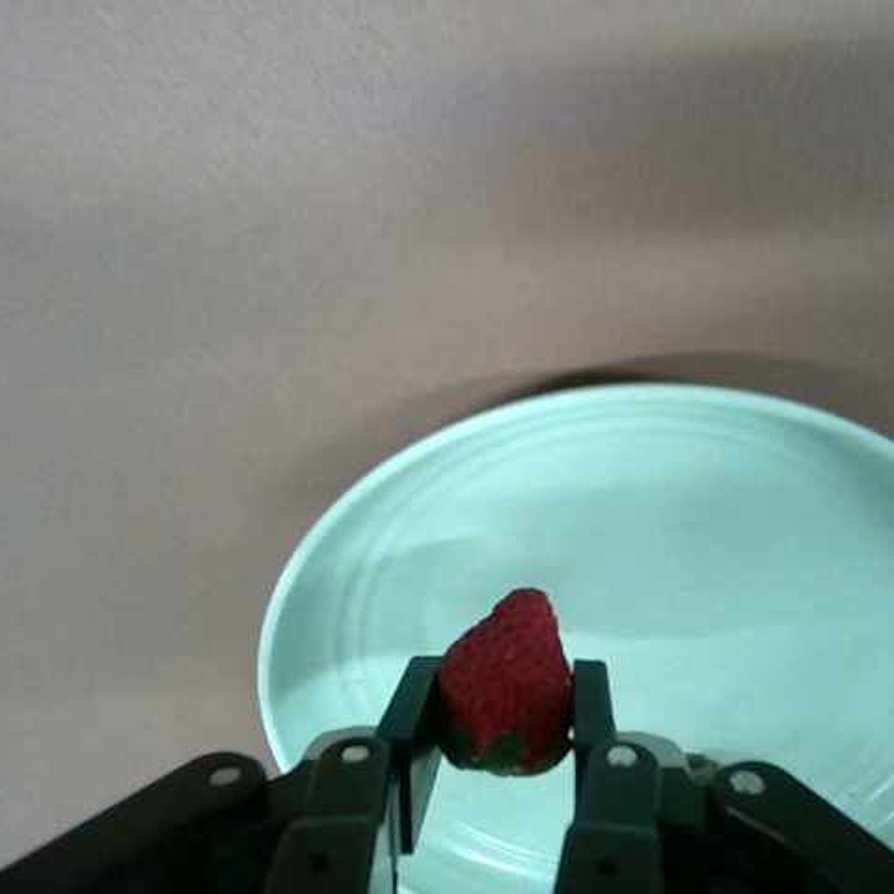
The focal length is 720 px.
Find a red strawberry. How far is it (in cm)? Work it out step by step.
Position in the image: (505, 671)
Edge pixels: (500, 601), (510, 774)
Apparent span = √((510 - 500)² + (774 - 601)²) = 173 px
Physical span ≈ 3.5 cm
Depth = focal length × physical span / apparent span = 720 × 3.5 / 173 = 14.6 cm
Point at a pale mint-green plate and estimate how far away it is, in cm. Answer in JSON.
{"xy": [796, 600], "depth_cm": 19.2}
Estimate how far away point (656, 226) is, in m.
0.153
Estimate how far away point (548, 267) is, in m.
0.158
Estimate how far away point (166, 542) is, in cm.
19.8
